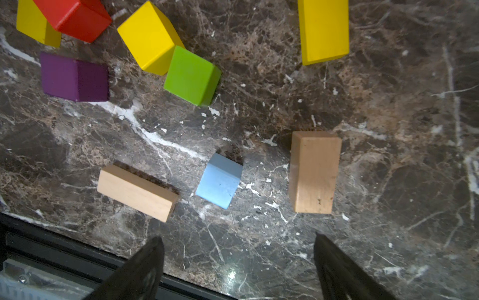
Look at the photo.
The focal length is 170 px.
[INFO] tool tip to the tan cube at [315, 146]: 0.083 metres
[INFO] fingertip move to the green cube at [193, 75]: left by 0.033 metres, then up by 0.078 metres, then forward by 0.065 metres
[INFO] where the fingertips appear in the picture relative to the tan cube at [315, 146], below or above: below
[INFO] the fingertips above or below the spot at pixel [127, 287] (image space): above
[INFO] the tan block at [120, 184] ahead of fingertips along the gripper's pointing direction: 0.068 metres
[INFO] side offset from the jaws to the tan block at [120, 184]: left by 0.116 metres
